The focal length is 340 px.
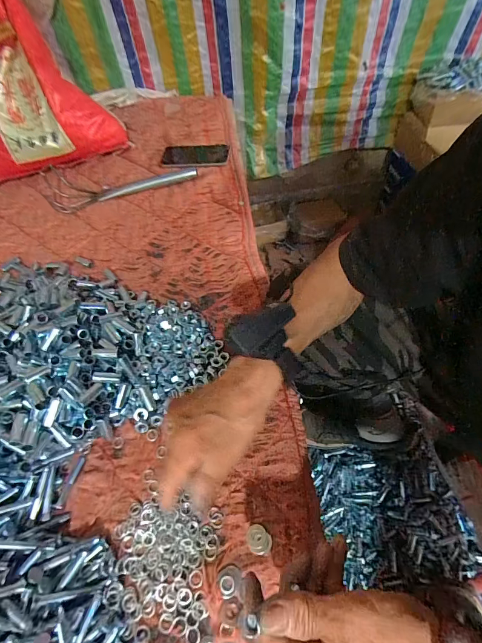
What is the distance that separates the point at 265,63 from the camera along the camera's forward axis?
2.688ft

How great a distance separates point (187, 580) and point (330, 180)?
1.211m

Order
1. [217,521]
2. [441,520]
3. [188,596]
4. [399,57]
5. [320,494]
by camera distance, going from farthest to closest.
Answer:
[399,57] → [320,494] → [441,520] → [217,521] → [188,596]

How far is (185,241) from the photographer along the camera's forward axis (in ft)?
2.037

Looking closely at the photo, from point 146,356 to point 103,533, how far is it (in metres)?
0.208

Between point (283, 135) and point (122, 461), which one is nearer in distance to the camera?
point (122, 461)

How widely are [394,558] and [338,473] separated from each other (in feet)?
0.575

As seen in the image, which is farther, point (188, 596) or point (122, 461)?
point (122, 461)

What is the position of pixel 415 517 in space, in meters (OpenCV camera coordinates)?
(0.343, 0.386, 0.671)

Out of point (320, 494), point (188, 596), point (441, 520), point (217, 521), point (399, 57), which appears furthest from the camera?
point (399, 57)

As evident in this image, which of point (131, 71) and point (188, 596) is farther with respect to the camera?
point (131, 71)

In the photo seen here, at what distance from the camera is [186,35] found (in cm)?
75.3

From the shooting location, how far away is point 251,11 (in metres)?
0.698

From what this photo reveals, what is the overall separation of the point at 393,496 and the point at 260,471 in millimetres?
457

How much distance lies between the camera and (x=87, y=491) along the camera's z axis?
0.386 m

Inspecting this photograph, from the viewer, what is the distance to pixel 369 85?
0.954 meters

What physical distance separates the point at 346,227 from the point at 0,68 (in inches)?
41.94

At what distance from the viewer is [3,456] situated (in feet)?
1.237

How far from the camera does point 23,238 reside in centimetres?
63.0

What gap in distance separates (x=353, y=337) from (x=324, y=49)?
0.788 metres

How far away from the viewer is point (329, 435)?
28.78 inches

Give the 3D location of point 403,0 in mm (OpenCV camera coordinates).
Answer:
(389, -768, 816)

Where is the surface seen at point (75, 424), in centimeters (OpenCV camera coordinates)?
(-19.6, 12.2, 40.5)
